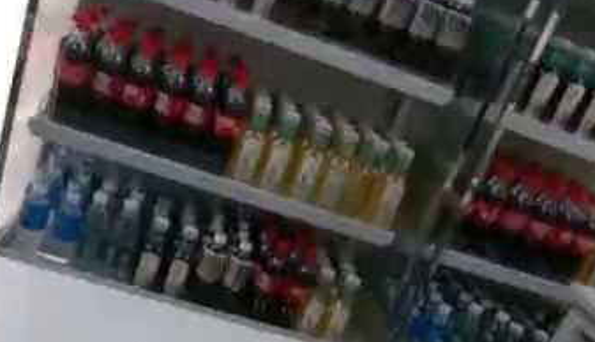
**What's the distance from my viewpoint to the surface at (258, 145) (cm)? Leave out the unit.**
134.8

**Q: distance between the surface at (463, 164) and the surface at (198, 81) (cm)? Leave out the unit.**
60.4

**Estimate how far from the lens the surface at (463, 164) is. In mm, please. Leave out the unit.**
1303

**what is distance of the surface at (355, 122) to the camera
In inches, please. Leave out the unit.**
60.6

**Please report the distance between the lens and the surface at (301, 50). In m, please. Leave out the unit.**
1.310

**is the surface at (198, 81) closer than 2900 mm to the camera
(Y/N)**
Y

